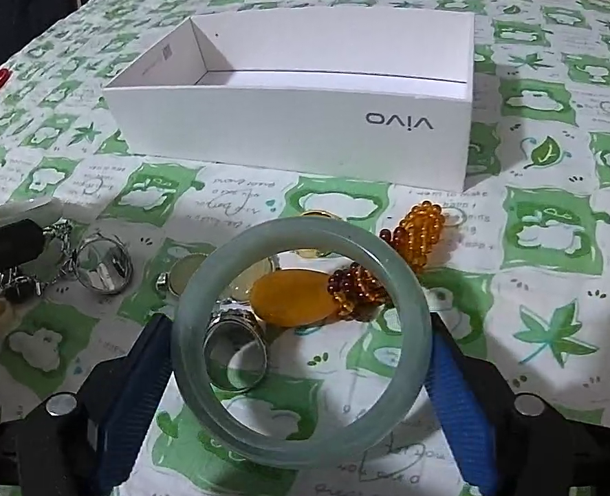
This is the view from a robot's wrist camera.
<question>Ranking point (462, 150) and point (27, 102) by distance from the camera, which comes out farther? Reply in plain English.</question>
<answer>It's point (27, 102).</answer>
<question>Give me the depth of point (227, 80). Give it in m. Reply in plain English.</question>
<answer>0.267 m from the camera.</answer>
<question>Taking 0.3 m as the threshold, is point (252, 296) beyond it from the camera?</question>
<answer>no</answer>
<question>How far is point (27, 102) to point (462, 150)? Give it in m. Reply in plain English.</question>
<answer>The distance is about 0.386 m.</answer>
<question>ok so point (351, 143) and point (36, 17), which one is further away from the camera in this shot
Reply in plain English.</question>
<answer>Point (36, 17) is farther.</answer>
